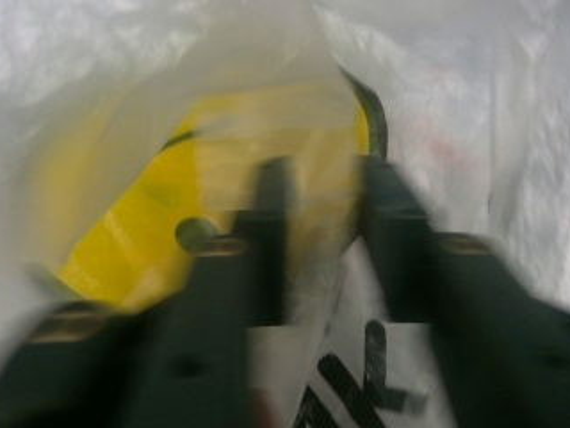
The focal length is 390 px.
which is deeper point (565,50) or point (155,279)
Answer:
point (565,50)
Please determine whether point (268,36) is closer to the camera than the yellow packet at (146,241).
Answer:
no
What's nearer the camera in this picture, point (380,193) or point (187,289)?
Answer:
point (187,289)
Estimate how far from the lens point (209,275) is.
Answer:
2.8 inches
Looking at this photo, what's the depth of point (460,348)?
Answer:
2.6 inches
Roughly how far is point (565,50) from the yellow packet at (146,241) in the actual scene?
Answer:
6.6 inches
